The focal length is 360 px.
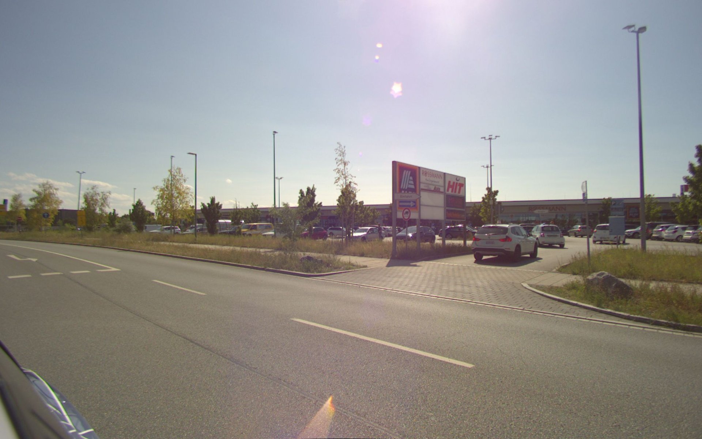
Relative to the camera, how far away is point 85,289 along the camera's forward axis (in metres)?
8.31

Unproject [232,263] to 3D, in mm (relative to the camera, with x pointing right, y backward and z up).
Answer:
(-4634, -14951, -1783)

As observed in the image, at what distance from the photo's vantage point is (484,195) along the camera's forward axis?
43.3m

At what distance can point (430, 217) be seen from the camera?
20.3m

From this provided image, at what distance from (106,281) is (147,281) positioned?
1058mm

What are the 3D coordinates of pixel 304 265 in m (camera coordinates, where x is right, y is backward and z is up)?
(-1.44, -12.77, -1.60)

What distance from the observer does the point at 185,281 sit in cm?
1008

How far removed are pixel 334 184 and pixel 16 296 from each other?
621 inches

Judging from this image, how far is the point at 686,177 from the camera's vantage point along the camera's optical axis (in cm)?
1547

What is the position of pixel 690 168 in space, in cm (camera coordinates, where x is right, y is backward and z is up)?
(1467, -1550, 203)

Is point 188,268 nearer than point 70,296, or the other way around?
point 70,296

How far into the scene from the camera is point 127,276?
10.9 m

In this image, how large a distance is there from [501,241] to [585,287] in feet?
21.6

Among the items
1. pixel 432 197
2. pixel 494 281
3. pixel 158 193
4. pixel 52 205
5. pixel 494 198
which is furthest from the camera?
pixel 52 205

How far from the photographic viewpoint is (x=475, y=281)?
10.2 metres

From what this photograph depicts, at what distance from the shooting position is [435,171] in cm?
2088

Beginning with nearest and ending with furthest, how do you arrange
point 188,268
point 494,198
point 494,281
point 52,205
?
point 494,281, point 188,268, point 494,198, point 52,205

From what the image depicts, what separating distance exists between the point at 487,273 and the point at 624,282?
4.63m

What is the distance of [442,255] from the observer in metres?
17.0

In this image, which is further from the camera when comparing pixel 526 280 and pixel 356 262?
pixel 356 262

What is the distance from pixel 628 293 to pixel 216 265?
13.1 metres

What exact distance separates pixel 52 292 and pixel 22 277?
145 inches

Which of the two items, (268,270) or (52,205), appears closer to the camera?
(268,270)
